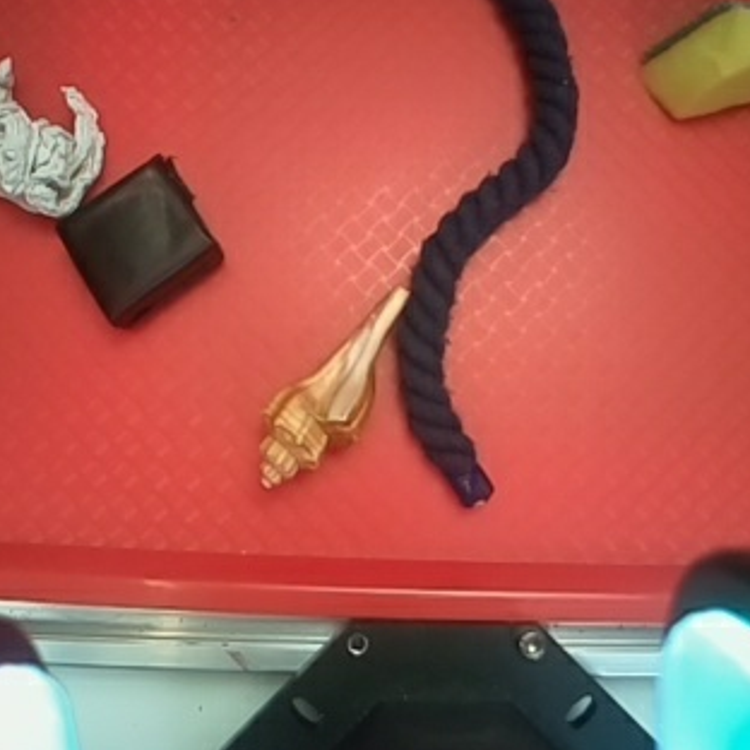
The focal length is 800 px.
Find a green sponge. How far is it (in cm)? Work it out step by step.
Pixel: (739, 56)
Edges: (725, 3), (747, 104)
Apparent size = √((747 − 725)² + (104 − 3)²) = 103 px
True size ≈ 4.0 cm
Depth = focal length × true size / apparent size = 800 × 4.0 / 103 = 31.1 cm
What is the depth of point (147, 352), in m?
0.298
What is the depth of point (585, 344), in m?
0.301
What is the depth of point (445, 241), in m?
0.294
